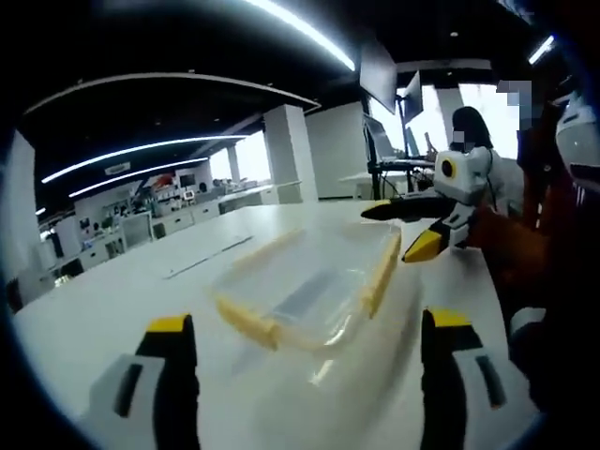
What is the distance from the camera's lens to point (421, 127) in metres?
3.758

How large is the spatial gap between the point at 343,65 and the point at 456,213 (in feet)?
13.478

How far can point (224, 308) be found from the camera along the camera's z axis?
132 millimetres

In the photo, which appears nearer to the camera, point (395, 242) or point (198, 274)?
point (395, 242)

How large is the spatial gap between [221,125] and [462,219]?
566.2 cm

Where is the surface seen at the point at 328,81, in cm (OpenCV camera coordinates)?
(51.4, -312.9, 348.4)

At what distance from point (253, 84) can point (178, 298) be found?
3700mm

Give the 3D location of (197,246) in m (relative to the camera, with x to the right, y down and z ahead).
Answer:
(-0.349, 0.071, 0.571)

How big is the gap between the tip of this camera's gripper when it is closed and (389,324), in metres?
0.116

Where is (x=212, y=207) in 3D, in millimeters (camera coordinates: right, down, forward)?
(-1272, -226, 2499)

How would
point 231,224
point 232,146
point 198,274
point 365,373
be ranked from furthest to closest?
point 232,146, point 231,224, point 198,274, point 365,373

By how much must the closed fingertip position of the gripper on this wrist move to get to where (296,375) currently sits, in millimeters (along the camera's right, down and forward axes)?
(-5, 81, 11)

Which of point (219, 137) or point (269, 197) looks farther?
point (219, 137)

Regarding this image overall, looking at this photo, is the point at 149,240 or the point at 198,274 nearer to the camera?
the point at 198,274

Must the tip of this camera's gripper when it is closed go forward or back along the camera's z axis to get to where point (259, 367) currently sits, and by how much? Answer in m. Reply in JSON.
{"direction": "forward", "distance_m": 0.022}

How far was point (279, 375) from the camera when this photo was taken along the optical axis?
5.39 inches

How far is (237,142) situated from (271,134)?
6.582 ft

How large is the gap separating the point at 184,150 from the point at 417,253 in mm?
7023

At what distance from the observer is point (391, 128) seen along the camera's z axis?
402.7 centimetres

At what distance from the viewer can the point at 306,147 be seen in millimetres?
4721

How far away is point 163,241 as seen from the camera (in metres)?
0.737

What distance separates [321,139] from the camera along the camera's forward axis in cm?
519.5

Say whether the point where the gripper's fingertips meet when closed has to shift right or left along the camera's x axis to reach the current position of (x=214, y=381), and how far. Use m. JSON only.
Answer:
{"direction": "left", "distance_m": 0.084}

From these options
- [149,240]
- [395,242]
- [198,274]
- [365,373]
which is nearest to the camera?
[365,373]

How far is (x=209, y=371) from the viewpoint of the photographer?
0.455 feet

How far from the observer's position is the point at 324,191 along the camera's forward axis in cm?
558.4

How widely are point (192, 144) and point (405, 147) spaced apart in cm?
603.6
